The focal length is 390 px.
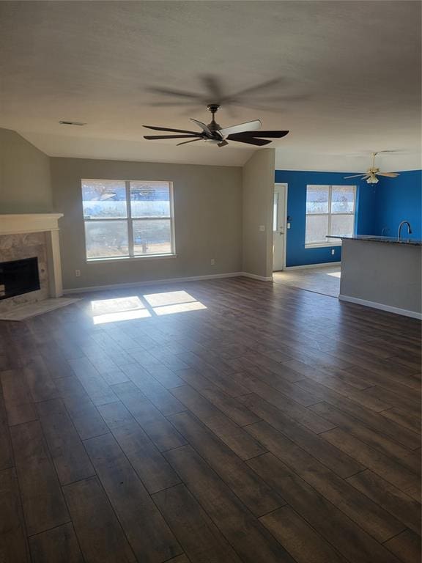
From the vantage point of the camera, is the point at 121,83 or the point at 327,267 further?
the point at 327,267

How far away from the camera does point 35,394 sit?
322cm

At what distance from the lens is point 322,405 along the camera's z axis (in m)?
2.97

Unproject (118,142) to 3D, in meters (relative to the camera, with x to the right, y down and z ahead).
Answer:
(-1.57, -2.36, 6.56)

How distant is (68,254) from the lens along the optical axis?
692cm

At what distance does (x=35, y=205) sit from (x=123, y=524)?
216 inches

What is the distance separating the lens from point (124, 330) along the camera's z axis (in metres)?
4.86

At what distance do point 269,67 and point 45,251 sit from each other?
16.1ft

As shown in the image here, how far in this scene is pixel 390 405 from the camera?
2.97 m

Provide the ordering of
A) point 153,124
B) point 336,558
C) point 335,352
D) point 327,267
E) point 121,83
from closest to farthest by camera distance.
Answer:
1. point 336,558
2. point 121,83
3. point 335,352
4. point 153,124
5. point 327,267

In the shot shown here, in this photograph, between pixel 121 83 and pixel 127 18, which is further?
pixel 121 83

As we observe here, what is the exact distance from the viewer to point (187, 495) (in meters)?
2.07

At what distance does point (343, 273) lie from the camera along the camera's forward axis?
626cm

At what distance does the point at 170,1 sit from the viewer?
2076 millimetres

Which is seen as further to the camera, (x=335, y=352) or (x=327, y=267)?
(x=327, y=267)

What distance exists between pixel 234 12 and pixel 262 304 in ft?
14.7

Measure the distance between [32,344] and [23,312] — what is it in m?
1.48

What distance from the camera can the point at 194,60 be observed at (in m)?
2.90

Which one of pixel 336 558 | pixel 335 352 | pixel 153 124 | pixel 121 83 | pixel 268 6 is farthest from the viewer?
pixel 153 124

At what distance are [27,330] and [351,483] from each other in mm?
4236

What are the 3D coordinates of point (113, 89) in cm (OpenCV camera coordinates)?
(-91, -179, 362)

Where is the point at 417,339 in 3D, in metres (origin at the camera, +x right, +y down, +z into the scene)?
(2.40, 0.67, 4.48)

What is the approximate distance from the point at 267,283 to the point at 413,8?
5.95 metres
